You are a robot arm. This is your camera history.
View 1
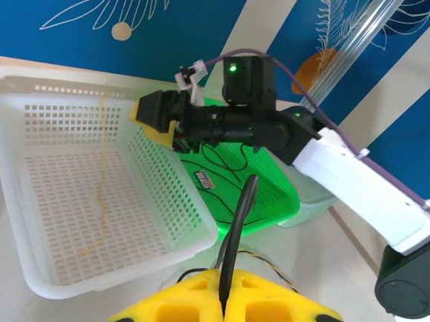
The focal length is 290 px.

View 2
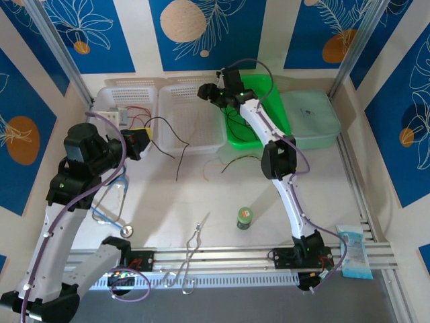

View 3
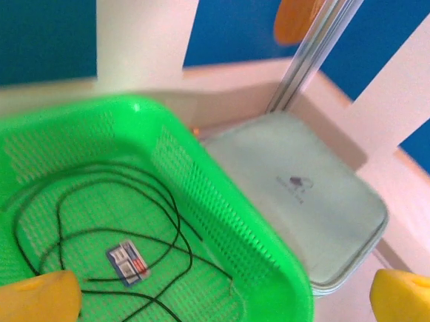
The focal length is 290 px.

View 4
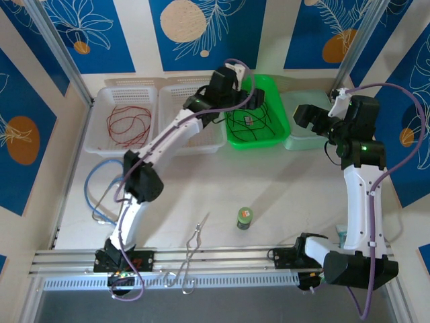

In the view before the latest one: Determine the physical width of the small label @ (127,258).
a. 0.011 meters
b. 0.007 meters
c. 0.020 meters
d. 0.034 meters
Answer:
d
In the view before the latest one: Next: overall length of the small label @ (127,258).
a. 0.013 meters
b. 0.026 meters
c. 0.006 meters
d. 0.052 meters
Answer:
d
